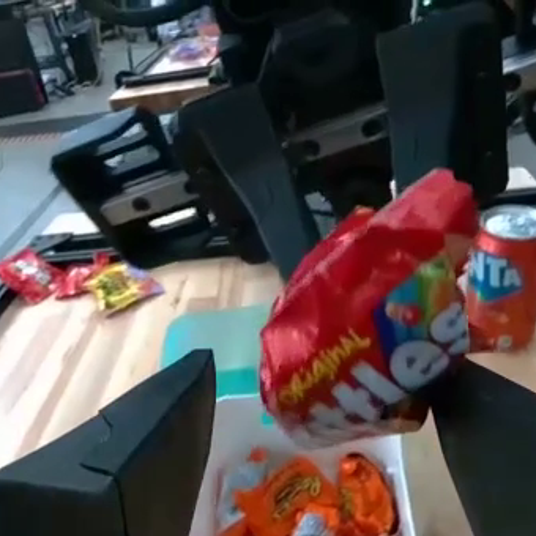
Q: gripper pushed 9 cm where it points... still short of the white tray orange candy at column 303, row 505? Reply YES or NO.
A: YES.
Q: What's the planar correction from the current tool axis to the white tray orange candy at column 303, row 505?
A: 0.3 cm right / 19.8 cm down.
